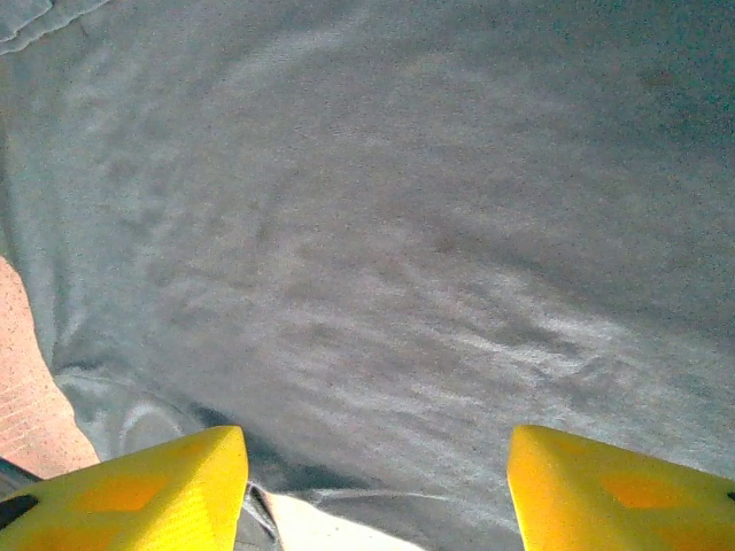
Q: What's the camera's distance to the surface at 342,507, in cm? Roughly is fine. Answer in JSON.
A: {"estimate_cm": 26}
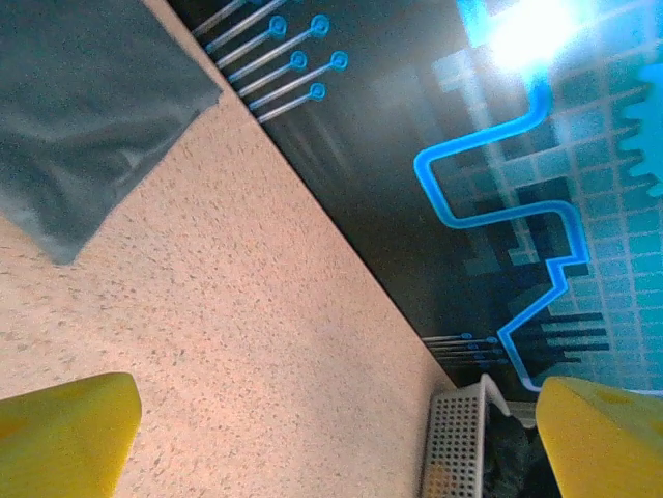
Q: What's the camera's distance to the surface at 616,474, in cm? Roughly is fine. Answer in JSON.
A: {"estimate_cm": 7}
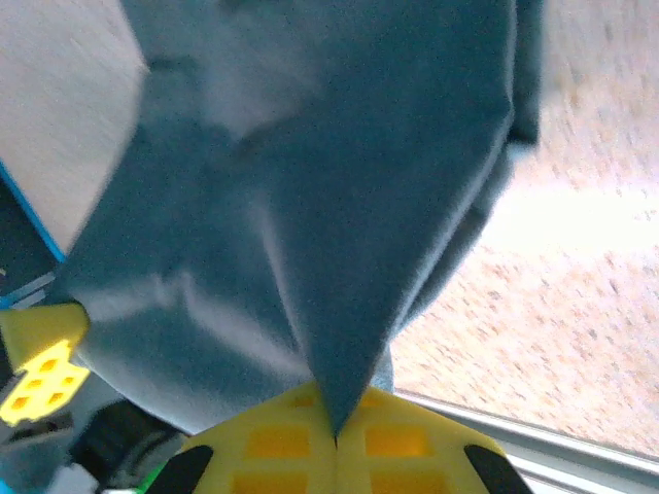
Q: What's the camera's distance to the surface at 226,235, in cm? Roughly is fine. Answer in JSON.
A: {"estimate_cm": 21}
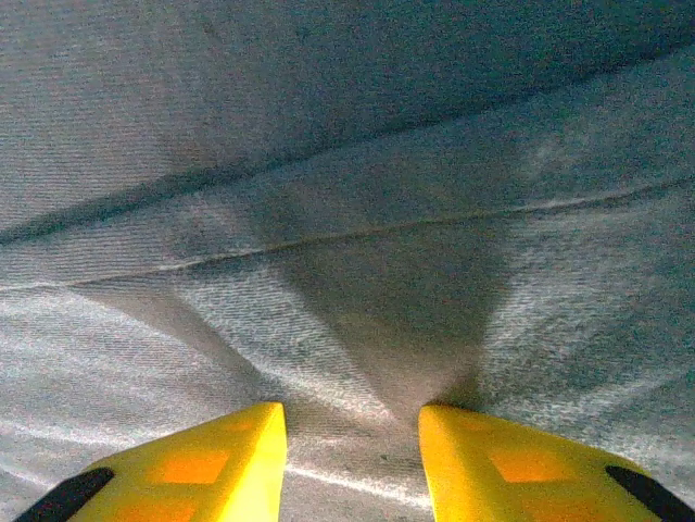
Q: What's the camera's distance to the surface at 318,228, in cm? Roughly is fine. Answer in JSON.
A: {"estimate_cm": 7}
